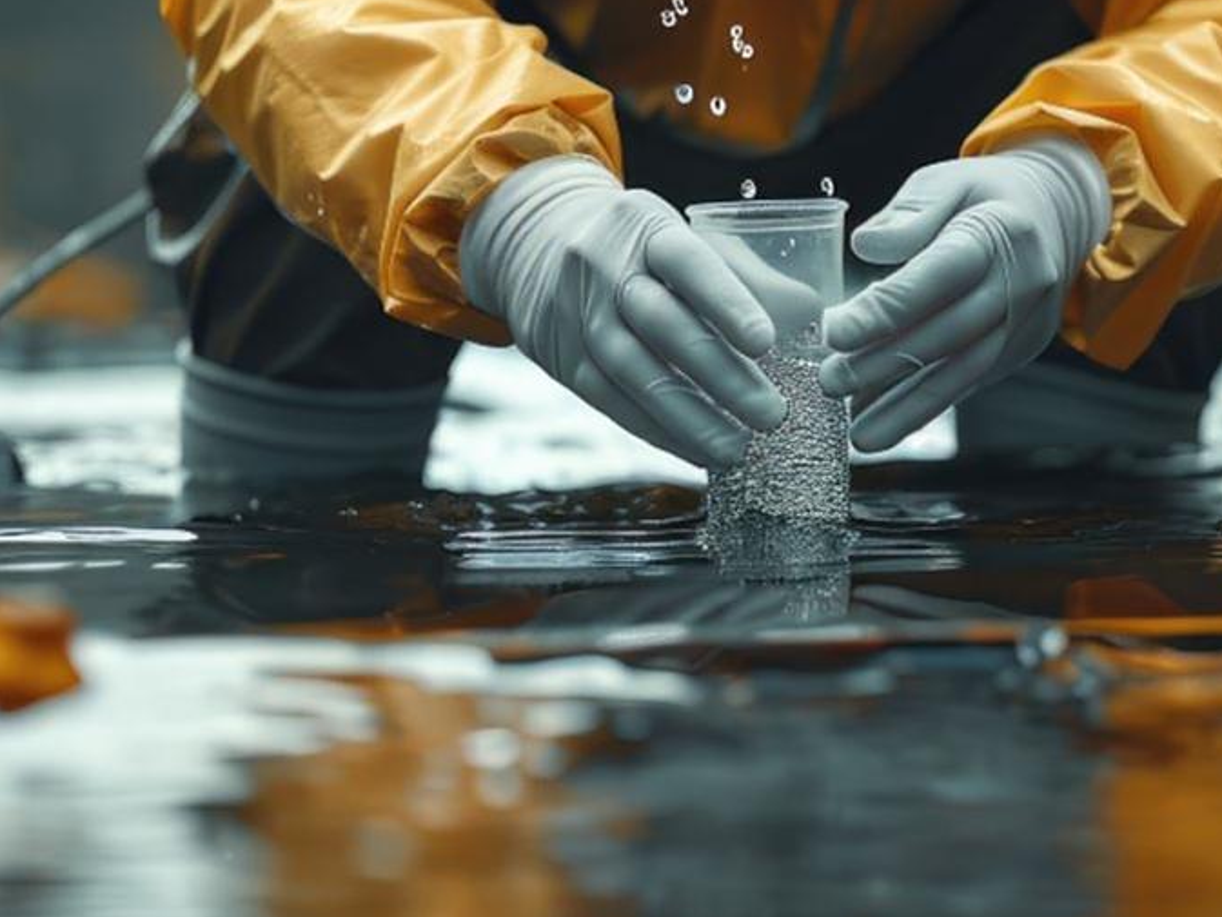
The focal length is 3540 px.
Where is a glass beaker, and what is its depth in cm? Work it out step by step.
Location: (794, 365)
Edge pixels: (781, 204), (781, 558)
Size in the image = 558 − 204 = 354 px
Real size ≈ 15.3 cm
Depth = focal length × real size ÷ size in the image = 3540 × 15.3 ÷ 354 = 153.0 cm
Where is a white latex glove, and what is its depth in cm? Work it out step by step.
Location: (621, 307)
Edge pixels: (491, 191), (767, 429)
Size in the image = √((767 − 491)² + (429 − 191)²) = 364 px
Real size ≈ 15.6 cm
Depth = focal length × real size ÷ size in the image = 3540 × 15.6 ÷ 364 = 151.7 cm
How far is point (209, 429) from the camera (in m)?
2.067
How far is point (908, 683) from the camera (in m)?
1.213
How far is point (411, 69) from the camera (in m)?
1.611
